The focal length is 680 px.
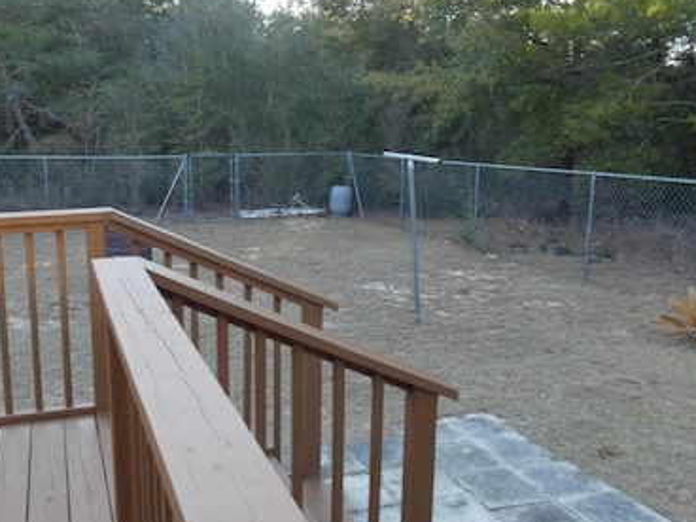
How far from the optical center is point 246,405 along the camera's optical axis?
92.0 inches

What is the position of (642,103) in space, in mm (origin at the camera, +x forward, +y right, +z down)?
(9205, 3717, -2032)

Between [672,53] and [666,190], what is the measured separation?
7.06 feet

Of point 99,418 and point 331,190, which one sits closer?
point 99,418

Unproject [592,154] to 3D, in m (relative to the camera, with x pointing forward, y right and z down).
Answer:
(10.31, 3.49, -1.55)

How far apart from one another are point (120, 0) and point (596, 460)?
46.4 feet

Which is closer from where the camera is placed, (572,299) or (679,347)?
(679,347)

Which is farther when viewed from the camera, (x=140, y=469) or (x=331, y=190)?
(x=331, y=190)

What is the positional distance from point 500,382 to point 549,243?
17.3 feet

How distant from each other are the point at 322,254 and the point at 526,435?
17.6 feet

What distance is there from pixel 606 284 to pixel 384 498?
5.52 metres

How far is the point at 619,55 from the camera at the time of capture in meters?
9.74

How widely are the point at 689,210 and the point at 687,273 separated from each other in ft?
2.31

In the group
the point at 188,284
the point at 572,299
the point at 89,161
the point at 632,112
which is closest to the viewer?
the point at 188,284

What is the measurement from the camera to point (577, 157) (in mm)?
10867

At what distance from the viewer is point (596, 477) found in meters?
3.28

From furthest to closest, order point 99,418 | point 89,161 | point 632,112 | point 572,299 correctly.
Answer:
1. point 89,161
2. point 632,112
3. point 572,299
4. point 99,418

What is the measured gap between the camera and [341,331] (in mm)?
5584

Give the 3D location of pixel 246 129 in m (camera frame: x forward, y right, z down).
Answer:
(13.25, -2.03, -2.61)

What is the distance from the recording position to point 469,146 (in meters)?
12.6

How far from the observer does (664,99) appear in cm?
947

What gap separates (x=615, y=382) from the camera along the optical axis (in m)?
4.67

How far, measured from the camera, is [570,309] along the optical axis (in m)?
6.57
